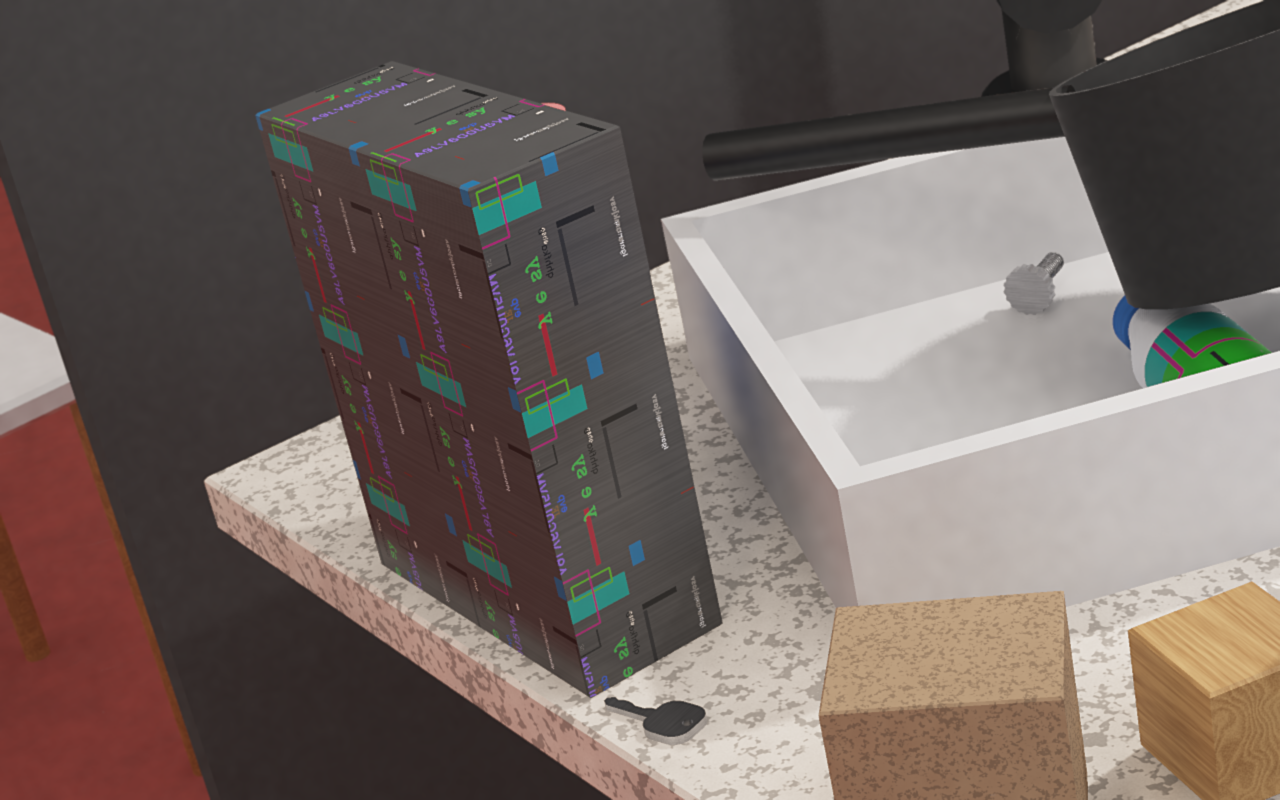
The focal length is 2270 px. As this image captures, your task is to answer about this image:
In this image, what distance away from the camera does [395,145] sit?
0.829 m

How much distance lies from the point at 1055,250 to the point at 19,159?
513mm

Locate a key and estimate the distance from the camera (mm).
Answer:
(663, 719), 835 mm

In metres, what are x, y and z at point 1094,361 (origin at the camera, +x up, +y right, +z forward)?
(0.017, 0.205, 1.026)

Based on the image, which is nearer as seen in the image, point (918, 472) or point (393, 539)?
point (918, 472)

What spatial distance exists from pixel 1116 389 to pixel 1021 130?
12.1 centimetres

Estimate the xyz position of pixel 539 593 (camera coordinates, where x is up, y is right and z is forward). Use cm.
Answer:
(-7.3, -3.8, 86.2)

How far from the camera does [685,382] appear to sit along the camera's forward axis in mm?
1095

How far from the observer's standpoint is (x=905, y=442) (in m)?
0.991

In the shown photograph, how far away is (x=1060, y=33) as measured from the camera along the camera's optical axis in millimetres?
1233

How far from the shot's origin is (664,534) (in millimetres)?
863

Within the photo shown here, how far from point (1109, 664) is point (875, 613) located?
0.124 metres

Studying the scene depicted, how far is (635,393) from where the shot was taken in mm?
837

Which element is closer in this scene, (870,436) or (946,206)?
(870,436)

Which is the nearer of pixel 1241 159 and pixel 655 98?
pixel 1241 159

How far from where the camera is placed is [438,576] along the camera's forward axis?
0.940 meters

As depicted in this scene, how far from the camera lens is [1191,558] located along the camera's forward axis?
2.821 feet

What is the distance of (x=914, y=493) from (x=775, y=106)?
60.8 centimetres
